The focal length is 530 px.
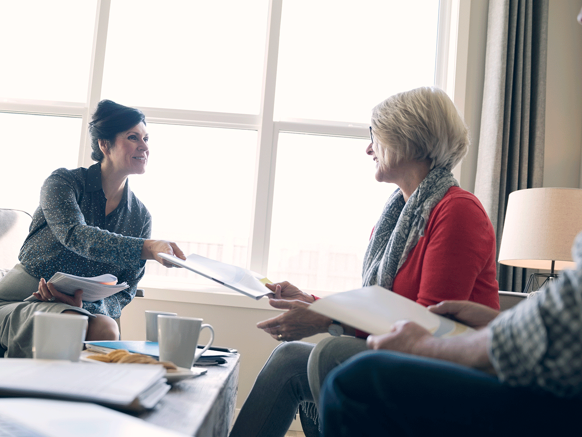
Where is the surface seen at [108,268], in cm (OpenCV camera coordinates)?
(-70, 19, 199)

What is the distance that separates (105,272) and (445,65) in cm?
225

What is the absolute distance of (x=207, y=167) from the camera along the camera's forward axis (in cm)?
304

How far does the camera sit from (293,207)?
3.04m

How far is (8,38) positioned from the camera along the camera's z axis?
312cm

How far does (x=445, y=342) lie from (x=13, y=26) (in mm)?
3350

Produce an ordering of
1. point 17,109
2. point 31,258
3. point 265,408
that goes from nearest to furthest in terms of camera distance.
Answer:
point 265,408 < point 31,258 < point 17,109

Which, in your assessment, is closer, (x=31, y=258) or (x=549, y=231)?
(x=31, y=258)

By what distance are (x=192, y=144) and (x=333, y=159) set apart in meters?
0.82

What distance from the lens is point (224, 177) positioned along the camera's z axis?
304 centimetres

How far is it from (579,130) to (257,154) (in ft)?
5.92

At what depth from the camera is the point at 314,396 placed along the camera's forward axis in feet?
3.99

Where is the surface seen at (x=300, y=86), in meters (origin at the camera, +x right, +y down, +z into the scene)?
(0.05, -0.77, 3.13)

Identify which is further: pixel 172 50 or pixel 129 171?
pixel 172 50

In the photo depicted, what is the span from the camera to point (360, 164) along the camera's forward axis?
3.10 metres

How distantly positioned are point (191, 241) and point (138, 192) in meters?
0.41

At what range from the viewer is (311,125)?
3061 mm

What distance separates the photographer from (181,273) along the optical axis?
300cm

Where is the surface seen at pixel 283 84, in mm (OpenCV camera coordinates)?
(-49, -786, 3122)

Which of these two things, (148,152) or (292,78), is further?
(292,78)

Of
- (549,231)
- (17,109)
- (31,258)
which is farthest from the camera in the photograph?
(17,109)

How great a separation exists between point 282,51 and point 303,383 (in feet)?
7.25

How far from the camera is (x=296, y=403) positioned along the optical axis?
143cm
